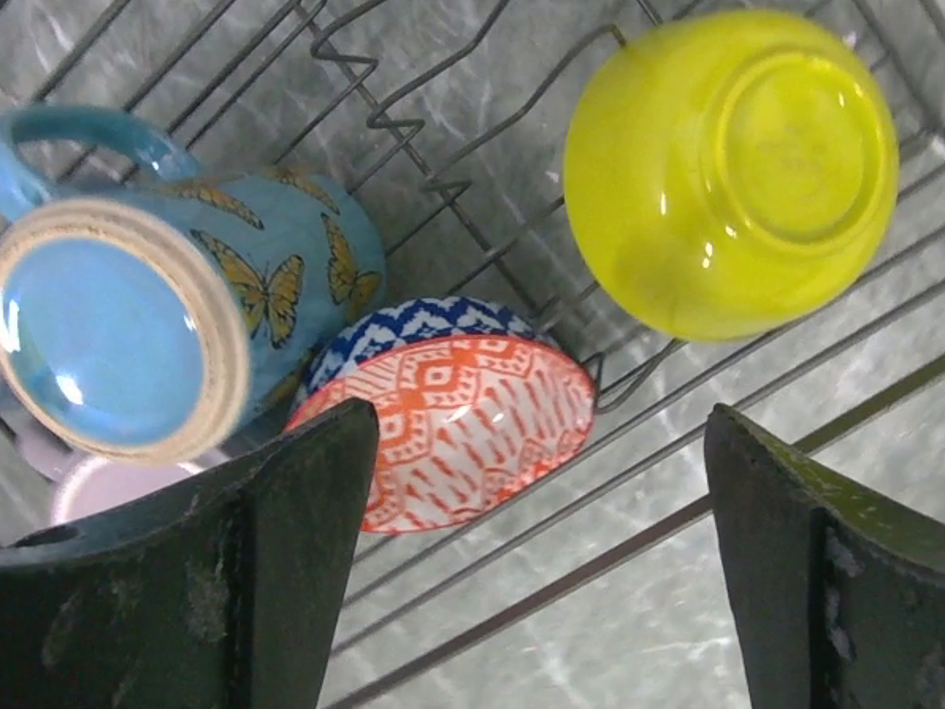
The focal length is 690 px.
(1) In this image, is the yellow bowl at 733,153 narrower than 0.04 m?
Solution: no
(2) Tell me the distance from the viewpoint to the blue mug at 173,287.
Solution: Somewhere near 18.8 cm.
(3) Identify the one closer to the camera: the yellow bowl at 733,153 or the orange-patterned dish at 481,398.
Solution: The yellow bowl is closer.
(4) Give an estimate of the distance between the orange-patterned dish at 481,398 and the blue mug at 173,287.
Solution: Around 9.8 cm, point to point.
